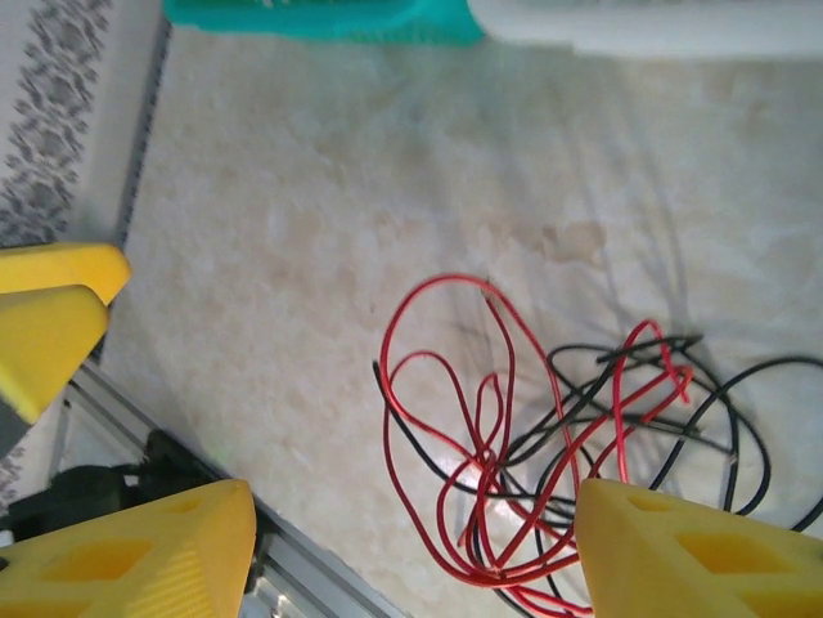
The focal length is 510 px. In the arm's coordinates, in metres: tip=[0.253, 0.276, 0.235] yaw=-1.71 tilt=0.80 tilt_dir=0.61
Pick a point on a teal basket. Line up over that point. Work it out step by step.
Teal basket: at (322, 19)
Going straight down, the gripper lands at: (644, 411)
Gap right in the picture ≈ -0.137 m
Gap up in the picture ≈ 0.218 m
Picture right, in the arm's axes = (cos(yaw), sin(yaw)) = (cos(-1.71), sin(-1.71)) = (-0.139, -0.990)
Picture up, in the arm's axes = (-sin(yaw), cos(yaw)) = (0.990, -0.139)
Move = gap right * picture right + gap up * picture up = -0.137 * (-0.139, -0.990) + 0.218 * (0.990, -0.139) = (0.235, 0.105) m
New position = tip + move = (0.253, 0.276) + (0.235, 0.105) = (0.488, 0.381) m
Length of the move = sqrt(0.235^2 + 0.105^2) = 0.257 m
Lined up already (within 0.02 m)? 0.257 >= 0.02, so no
